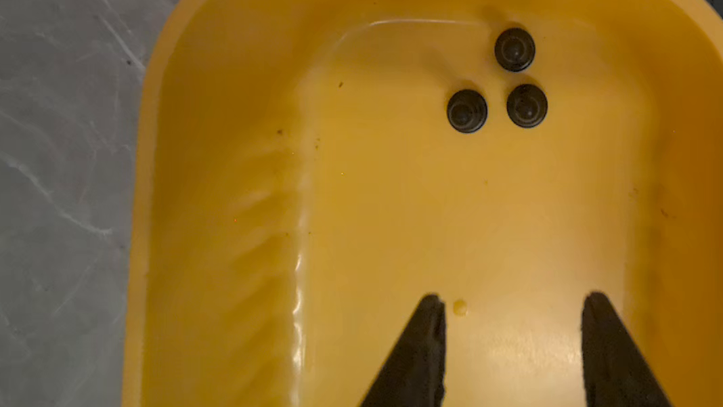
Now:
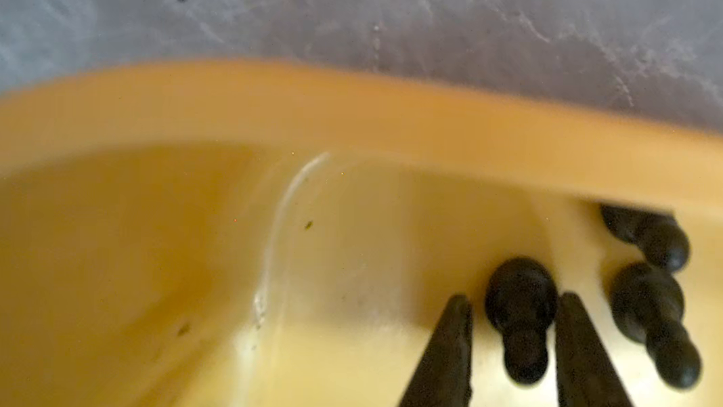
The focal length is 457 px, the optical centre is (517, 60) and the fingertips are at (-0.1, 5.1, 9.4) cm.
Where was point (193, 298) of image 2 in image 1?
[284, 116]
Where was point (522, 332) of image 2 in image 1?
[463, 109]
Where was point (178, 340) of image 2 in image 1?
[277, 136]
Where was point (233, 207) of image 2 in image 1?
[302, 72]
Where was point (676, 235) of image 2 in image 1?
[518, 39]
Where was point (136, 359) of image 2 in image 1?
[261, 131]
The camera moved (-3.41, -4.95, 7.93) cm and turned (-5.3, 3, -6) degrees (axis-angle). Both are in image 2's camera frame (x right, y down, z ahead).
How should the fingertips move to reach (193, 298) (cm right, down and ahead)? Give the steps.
Match in image 1: (284, 116)
Lens distortion: small
Corrected for the turn = (284, 116) rotated by (5.3, -3, 6) degrees = (252, 48)
Parallax in y = 48 - 298 = -250 px
Pixels from centre = 48 - 60 = -12 px
Depth = (focal length * move down - pixels from centre * move ahead) / parallax = (457 * (-4.95) - (-12) * 7.93) / (-250) = (-2262.15 - (-95.16)) / (-250) = -2166.99 / (-250) = 8.7 cm
Right of the camera ≈ -6.1 cm
Down from the camera ≈ 4.2 cm
Offset = (right, down, depth) - fingertips = (-6.1, 4.2, 8.7) - (-0.1, 5.1, 9.4) = (-6.0, -0.9, -0.7) cm
Would the fingertips close on that exact spot? no
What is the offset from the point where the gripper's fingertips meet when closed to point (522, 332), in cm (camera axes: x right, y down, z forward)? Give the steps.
Match in image 1: (463, 109)
Lens distortion: small
Corrected for the turn = (463, 109) rotated by (5.3, -3, 6) degrees = (436, 60)
Parallax in y = 60 - 332 = -272 px
Pixels from centre = 60 - 60 = 0 px
Depth = (focal length * move down - pixels from centre * move ahead) / parallax = (457 * (-4.95) - 0 * 7.93) / (-272) = (-2262.15 - 0) / (-272) = -2262.15 / (-272) = 8.3 cm
Right of the camera ≈ 0.1 cm
Down from the camera ≈ 4.6 cm
Offset = (right, down, depth) - fingertips = (0.1, 4.6, 8.3) - (-0.1, 5.1, 9.4) = (0.2, -0.5, -1.1) cm
Would the fingertips close on that exact spot? yes
